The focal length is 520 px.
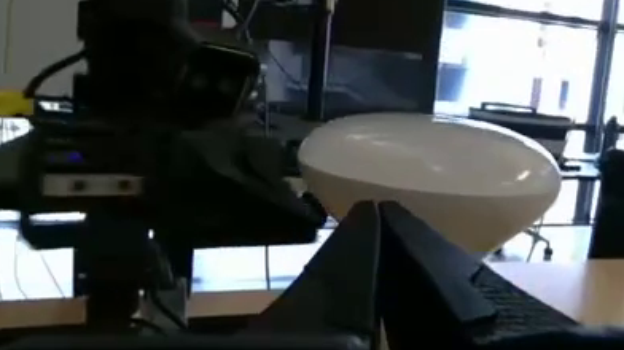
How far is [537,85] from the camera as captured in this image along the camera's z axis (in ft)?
11.38

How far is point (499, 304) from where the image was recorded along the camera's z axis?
6.4 cm

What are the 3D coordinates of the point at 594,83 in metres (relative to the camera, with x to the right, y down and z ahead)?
(1.967, -0.636, 3.490)

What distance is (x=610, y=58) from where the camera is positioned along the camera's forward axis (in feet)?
11.28

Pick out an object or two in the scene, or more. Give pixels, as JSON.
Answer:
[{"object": "bulb", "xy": [425, 172]}]

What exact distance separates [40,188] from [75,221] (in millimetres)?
29

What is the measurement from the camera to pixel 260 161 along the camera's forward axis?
0.27 metres

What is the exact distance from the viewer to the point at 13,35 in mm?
2452

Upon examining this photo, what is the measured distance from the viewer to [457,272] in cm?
7.3

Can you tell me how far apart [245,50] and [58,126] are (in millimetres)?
108

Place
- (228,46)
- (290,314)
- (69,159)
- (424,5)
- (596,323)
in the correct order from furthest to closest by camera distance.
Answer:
(424,5) > (596,323) > (228,46) > (69,159) > (290,314)

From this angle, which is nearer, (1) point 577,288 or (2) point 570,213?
(1) point 577,288

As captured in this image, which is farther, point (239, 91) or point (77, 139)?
point (239, 91)

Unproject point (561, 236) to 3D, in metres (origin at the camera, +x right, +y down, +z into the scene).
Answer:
(1.612, 0.393, 3.326)

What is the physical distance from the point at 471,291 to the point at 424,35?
3.40 metres

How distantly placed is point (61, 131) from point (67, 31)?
2.59 metres

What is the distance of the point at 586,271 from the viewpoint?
1.03 metres

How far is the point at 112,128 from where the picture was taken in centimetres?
25.3
